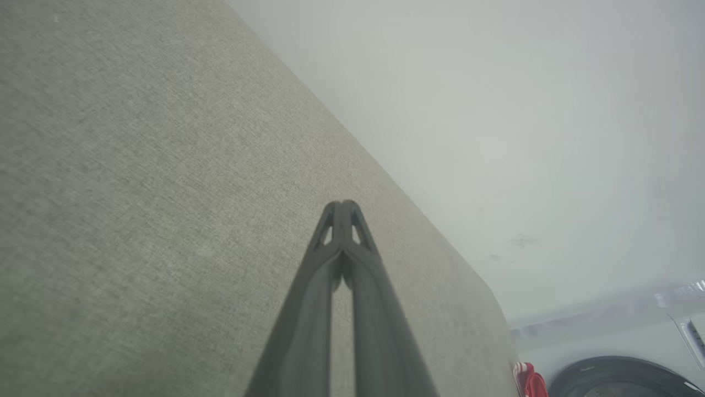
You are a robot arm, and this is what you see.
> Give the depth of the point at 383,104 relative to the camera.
about 60 cm
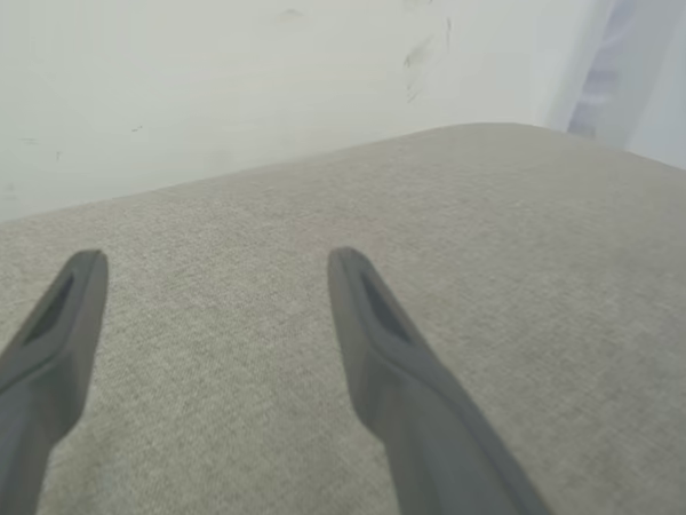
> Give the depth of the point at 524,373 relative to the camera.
about 21 cm
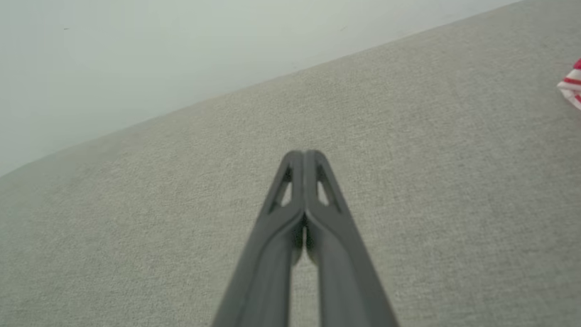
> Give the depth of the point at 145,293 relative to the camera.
about 26 cm
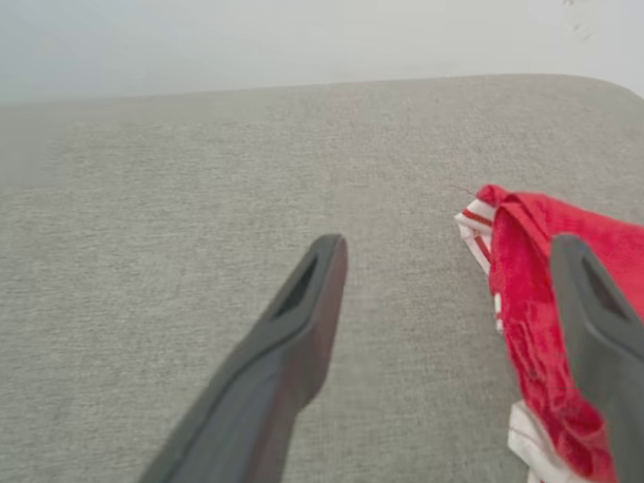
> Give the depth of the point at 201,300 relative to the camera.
about 24 cm
